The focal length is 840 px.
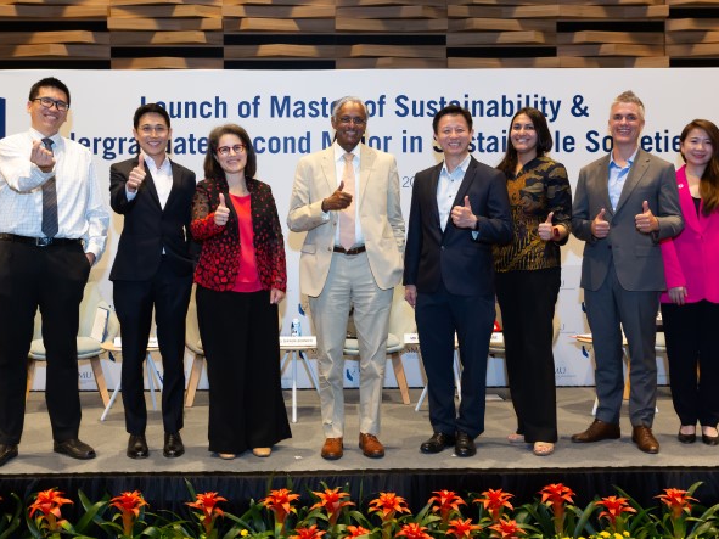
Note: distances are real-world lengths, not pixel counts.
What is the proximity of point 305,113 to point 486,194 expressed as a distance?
265 centimetres

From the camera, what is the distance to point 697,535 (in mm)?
3220

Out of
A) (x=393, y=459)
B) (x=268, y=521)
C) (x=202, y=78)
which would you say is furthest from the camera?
(x=202, y=78)

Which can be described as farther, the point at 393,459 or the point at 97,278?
the point at 97,278

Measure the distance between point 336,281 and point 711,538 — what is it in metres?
1.98

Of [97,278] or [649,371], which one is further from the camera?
[97,278]

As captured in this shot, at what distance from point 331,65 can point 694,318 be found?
367 centimetres

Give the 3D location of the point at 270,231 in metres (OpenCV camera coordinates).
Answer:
(-0.44, -0.19, 4.19)

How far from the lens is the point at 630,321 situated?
14.2 ft

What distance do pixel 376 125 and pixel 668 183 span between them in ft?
8.96

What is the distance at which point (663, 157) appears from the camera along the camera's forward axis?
6.52 metres

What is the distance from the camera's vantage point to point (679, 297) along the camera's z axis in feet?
14.1

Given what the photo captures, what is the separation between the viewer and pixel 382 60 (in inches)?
269

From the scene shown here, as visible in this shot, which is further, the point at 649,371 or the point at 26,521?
the point at 649,371

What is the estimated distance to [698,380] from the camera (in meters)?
4.64

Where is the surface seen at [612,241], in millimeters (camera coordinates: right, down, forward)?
(1299, -144, 4327)

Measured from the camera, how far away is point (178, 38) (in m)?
6.77

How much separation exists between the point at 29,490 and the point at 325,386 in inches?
56.5

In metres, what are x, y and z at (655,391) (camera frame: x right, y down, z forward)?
(1.55, 0.64, 4.41)

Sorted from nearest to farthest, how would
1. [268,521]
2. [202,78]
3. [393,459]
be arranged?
[268,521] < [393,459] < [202,78]

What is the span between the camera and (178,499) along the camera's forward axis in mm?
3692

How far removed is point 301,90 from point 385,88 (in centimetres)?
64

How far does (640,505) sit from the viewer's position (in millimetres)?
3718
